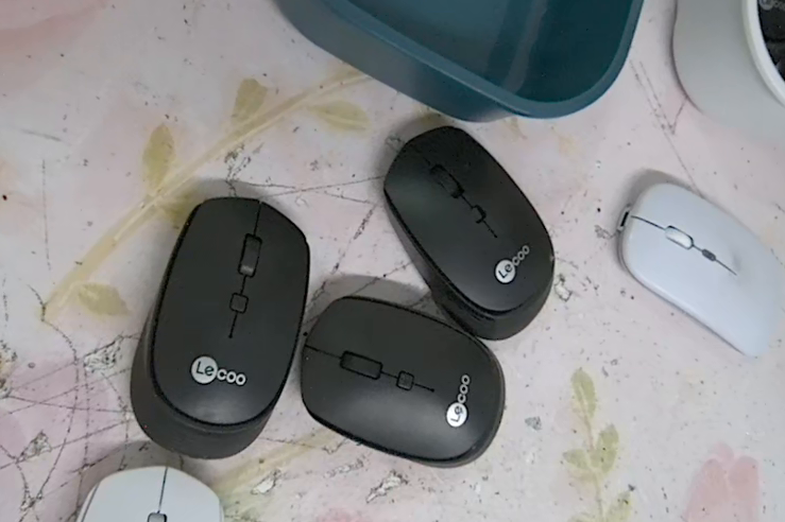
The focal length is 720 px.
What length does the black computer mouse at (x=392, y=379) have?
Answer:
My estimate is 9.1 cm.
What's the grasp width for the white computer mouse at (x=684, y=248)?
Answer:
Just about 5.6 cm.
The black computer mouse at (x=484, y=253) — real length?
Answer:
Estimated 9.4 cm.
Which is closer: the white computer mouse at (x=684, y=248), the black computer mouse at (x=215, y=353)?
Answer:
Pretty sure it's the black computer mouse.
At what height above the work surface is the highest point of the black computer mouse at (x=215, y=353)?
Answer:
It reaches 3.1 cm.
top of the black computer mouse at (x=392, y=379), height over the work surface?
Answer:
Its top is 3.1 cm up.
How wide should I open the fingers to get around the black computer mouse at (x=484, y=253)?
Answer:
The black computer mouse at (x=484, y=253): about 5.9 cm.
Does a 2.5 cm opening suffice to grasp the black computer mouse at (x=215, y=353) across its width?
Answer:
No.
